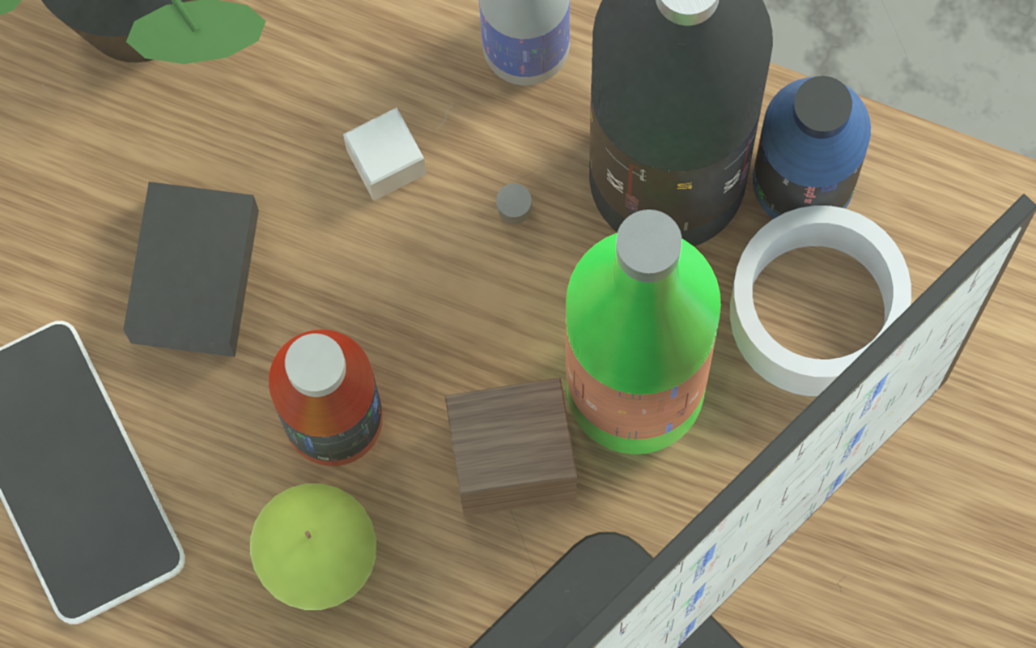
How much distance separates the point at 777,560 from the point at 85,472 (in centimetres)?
37.9

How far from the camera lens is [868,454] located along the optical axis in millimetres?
1551

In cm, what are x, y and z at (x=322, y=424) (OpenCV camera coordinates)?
(-10.1, 5.2, 163.7)

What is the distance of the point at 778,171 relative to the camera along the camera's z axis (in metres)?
1.678

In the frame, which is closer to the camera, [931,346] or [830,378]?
[931,346]

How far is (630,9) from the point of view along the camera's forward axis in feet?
4.956

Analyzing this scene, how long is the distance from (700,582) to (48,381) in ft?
1.622

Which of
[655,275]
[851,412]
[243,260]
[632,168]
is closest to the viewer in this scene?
[851,412]

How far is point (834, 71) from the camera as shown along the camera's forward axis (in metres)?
2.696

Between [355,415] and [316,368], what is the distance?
1.80 inches

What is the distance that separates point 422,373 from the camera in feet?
5.716

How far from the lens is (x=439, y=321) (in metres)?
1.749

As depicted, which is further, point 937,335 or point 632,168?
point 632,168

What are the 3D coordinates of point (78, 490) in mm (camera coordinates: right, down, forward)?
(-239, 90, 1721)

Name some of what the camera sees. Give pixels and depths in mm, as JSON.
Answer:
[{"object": "block", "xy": [191, 269], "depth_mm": 1726}, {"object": "bottle", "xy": [326, 397], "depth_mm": 1622}]

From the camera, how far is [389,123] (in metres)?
1.742

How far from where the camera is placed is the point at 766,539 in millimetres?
1478

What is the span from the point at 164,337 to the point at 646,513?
0.279 m
